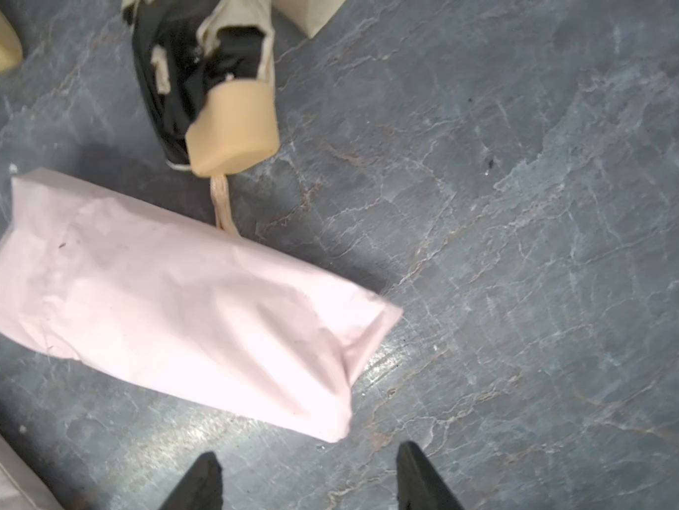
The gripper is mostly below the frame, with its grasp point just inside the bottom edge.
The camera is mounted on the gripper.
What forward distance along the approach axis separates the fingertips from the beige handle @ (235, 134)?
About 3.0 in

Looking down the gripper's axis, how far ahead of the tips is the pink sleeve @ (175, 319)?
About 3.1 in

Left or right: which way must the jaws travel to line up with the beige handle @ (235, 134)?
Left

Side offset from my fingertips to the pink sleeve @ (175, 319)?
Left by 2.5 in

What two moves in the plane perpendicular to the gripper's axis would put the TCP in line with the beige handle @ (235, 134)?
Left by 1.1 in, then up by 3.1 in

